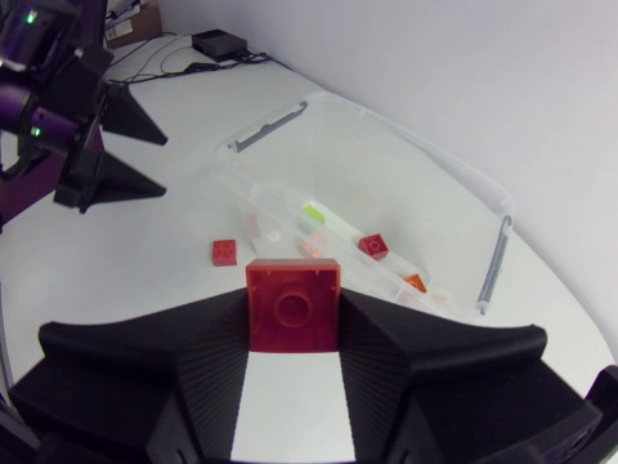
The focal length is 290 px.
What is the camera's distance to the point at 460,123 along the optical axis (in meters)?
0.48

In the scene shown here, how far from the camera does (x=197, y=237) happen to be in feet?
1.35

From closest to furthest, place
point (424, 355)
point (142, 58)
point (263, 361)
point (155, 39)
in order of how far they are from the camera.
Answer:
point (424, 355), point (263, 361), point (142, 58), point (155, 39)

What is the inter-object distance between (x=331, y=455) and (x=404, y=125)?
2.030 feet

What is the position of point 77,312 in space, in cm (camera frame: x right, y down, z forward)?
(-33.3, 12.3, 31.6)

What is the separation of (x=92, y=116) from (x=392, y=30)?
0.56m

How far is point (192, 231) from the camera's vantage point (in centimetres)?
42.0

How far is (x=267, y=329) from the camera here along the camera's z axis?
0.315 feet

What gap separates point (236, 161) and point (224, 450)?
27.3cm

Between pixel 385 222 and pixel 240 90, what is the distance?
0.53m

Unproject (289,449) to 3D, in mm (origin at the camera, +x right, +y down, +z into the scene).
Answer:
(-19, 242, 260)

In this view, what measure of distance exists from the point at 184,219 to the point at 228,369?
0.40 metres

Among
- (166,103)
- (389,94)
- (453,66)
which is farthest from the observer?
(166,103)

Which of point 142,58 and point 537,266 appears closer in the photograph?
point 537,266

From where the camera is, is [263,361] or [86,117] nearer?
[86,117]

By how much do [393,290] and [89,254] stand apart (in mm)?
445

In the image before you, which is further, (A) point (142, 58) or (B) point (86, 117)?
(A) point (142, 58)

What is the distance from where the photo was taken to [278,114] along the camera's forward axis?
321mm

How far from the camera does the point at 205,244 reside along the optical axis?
0.41 metres

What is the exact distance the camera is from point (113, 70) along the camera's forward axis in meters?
0.80

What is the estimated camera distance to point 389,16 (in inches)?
17.91

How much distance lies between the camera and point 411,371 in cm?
4.1

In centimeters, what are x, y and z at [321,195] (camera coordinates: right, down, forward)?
(1.9, -5.7, 45.5)
